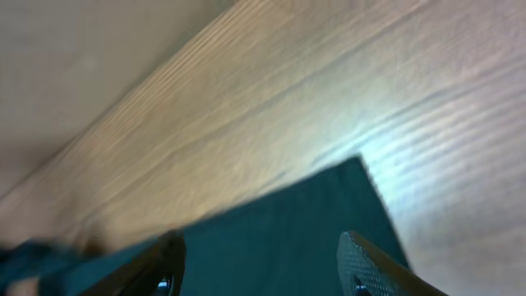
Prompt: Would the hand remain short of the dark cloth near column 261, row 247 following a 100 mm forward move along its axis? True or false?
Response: true

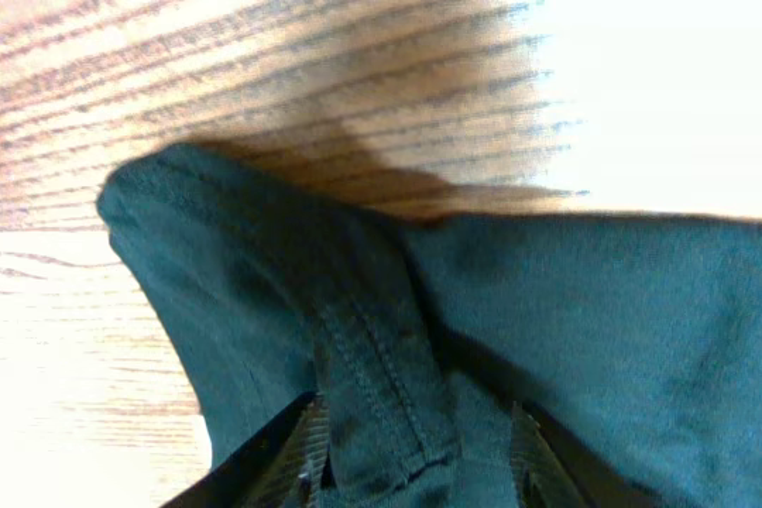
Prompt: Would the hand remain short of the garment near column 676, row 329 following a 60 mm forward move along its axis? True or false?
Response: false

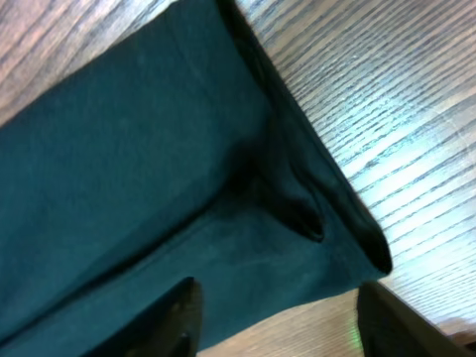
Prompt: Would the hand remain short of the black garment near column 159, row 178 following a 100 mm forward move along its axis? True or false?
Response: false

